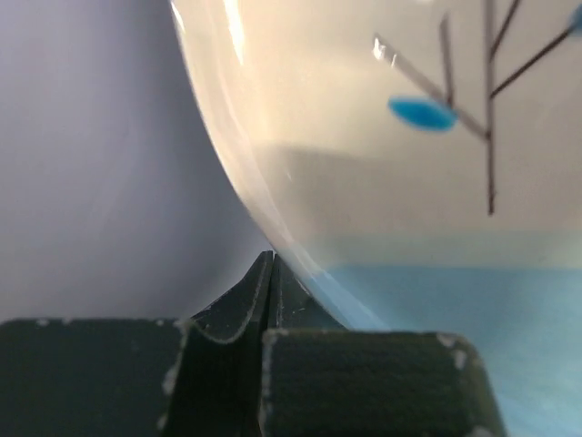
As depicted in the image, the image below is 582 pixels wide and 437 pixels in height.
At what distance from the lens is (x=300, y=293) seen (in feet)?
0.326

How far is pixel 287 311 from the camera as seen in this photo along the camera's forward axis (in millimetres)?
86

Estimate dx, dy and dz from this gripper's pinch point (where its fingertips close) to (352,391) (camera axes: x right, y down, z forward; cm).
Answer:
(1.1, -0.3, -11.9)

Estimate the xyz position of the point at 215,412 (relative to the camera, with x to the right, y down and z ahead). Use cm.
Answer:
(-1.0, 2.7, 4.9)

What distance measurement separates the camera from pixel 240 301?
9.2cm

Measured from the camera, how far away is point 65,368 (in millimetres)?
31

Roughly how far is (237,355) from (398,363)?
2.2 cm

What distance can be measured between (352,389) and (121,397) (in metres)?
0.020

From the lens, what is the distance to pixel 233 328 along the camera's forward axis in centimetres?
7.4

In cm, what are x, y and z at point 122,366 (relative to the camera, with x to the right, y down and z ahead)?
(-1.5, 1.3, 3.1)

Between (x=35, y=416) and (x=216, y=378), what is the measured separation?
0.075 ft

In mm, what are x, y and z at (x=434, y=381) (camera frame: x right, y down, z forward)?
(13, 14, 31)

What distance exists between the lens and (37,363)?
31mm

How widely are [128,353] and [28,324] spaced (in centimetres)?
1.1

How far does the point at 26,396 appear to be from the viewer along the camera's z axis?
0.030 m

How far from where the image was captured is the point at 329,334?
0.109ft

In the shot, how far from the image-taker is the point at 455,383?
1.20 inches

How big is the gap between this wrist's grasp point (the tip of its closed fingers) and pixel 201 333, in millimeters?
109
